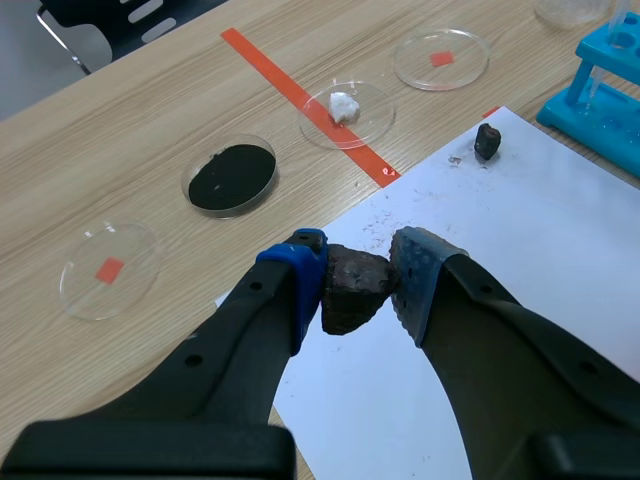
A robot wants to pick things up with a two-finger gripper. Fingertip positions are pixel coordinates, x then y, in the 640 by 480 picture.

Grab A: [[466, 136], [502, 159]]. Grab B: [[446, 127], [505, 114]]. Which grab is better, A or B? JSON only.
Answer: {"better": "A", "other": "misses"}

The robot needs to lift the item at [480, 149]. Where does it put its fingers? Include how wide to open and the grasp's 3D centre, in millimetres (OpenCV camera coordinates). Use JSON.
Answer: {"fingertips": [[460, 144], [511, 152]], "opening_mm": 40, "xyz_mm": [133, -81, 321]}

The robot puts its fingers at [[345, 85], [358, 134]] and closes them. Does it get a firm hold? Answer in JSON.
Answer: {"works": true}

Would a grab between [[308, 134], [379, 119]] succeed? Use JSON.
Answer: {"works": false, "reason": "slips"}

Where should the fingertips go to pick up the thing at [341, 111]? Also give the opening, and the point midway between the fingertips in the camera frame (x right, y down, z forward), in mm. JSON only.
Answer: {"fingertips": [[320, 115], [369, 106]], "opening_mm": 48, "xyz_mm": [20, -130, 373]}

